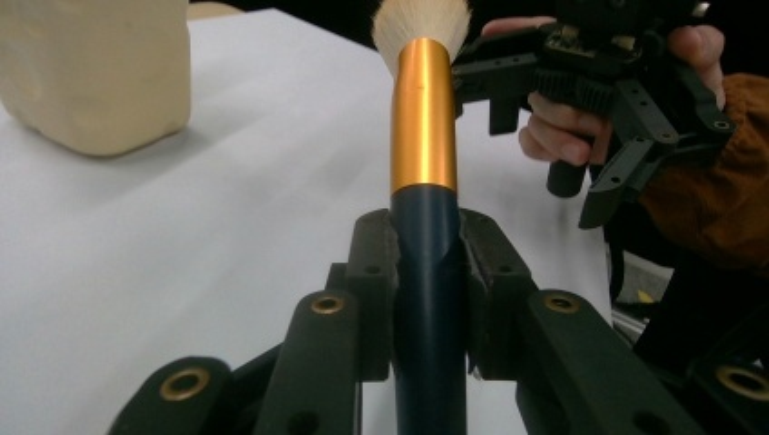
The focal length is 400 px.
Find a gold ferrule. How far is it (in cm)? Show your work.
Pixel: (423, 140)
Edge pixels: (392, 115), (454, 115)
Apparent size = 454 - 392 = 62 px
Actual size ≈ 1.5 cm
Depth = focal length * actual size / apparent size = 400 * 1.5 / 62 = 9.7 cm
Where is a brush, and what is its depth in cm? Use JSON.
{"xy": [430, 234], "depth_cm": 8.1}
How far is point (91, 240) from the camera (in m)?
0.193
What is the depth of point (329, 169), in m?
0.300
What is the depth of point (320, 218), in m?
0.253
